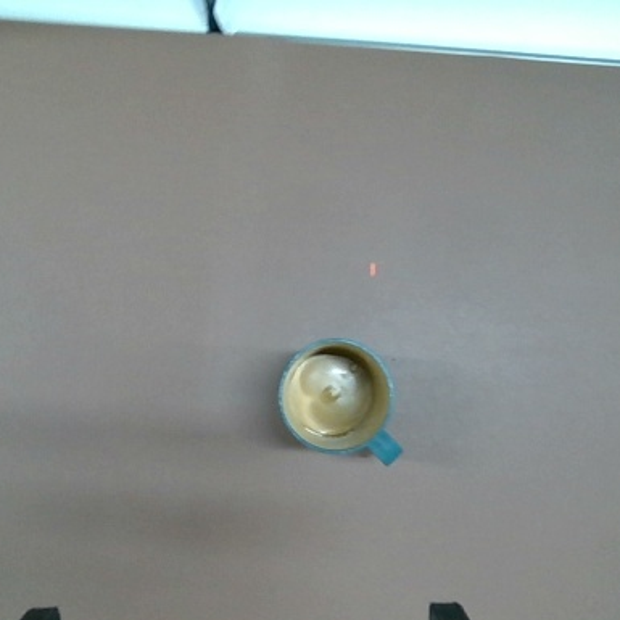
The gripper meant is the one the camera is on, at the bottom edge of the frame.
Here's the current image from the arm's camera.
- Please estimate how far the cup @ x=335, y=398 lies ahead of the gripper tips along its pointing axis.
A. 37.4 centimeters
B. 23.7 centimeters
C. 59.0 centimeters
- A
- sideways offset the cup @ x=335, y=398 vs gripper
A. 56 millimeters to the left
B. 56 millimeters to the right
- B
